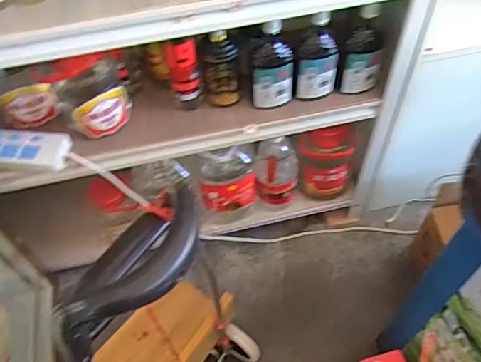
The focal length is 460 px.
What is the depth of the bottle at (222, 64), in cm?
93.9
